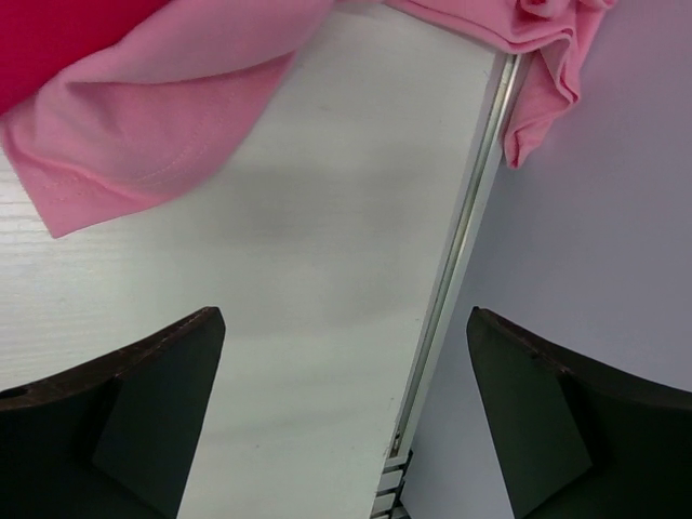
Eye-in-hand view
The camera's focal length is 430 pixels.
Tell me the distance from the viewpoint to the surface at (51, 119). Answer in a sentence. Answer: Its depth is about 143 mm.
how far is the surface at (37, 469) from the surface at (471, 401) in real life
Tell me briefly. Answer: roughly 316 mm
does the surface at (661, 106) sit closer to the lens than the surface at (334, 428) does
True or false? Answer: True.
